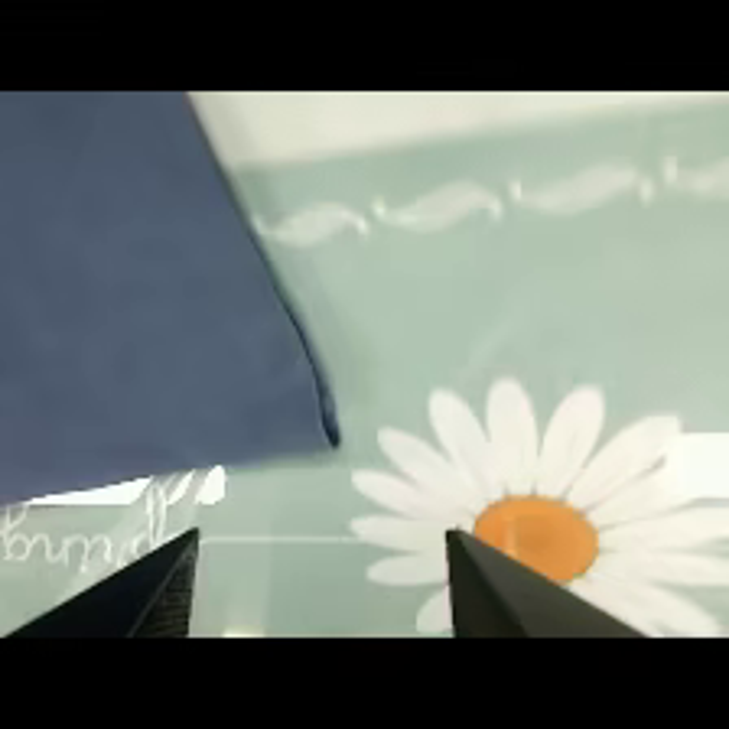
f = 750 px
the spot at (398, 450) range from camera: 0.25m
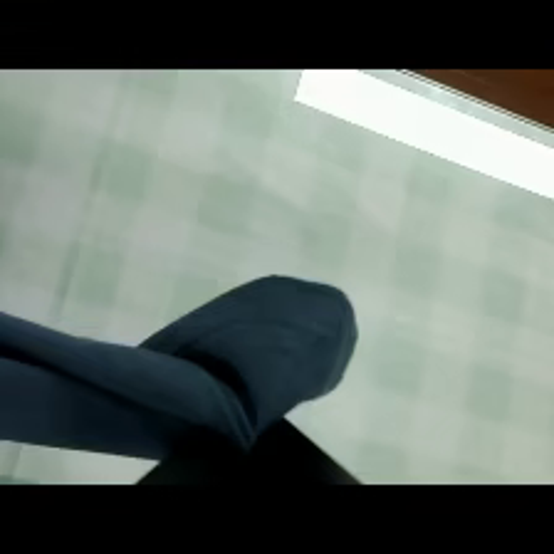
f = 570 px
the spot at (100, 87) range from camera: 0.43m
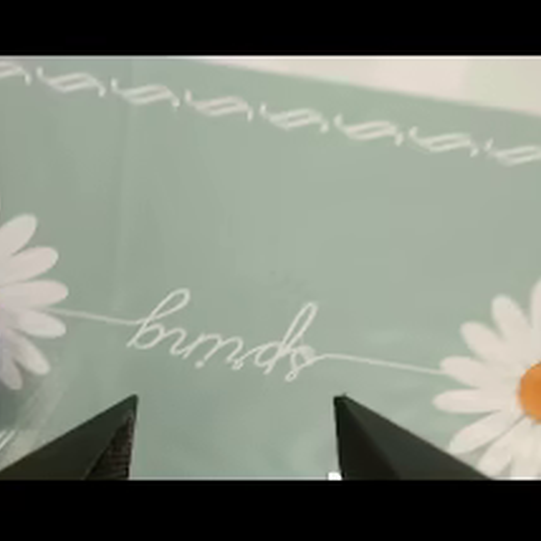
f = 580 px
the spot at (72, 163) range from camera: 0.29m
